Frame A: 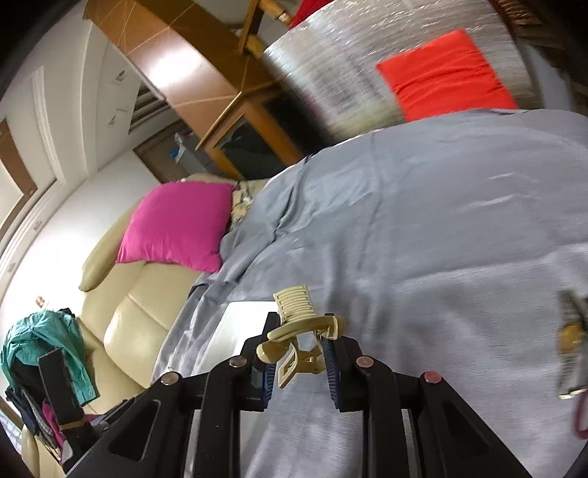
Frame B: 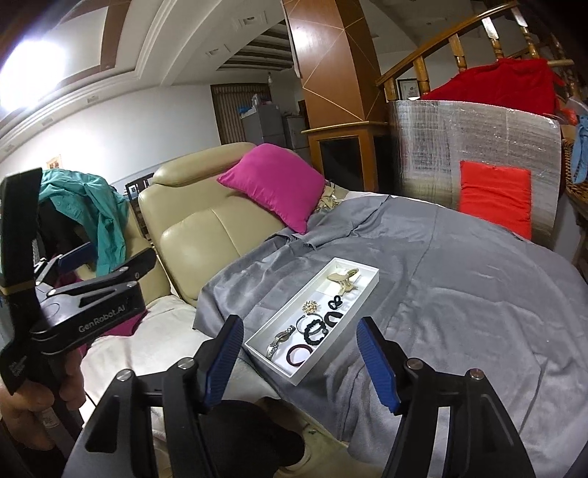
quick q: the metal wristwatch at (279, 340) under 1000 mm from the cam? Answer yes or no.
yes
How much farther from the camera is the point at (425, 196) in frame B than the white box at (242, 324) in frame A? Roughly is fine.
746 mm
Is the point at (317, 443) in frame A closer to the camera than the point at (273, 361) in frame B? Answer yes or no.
yes
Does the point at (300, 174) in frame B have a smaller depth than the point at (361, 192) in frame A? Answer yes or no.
no
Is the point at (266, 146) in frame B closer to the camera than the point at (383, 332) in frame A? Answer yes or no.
no
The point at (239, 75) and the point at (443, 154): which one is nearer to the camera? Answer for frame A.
the point at (443, 154)
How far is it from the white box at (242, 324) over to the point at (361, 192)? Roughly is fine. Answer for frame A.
375 mm
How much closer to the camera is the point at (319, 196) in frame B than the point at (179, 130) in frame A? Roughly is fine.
2948 mm
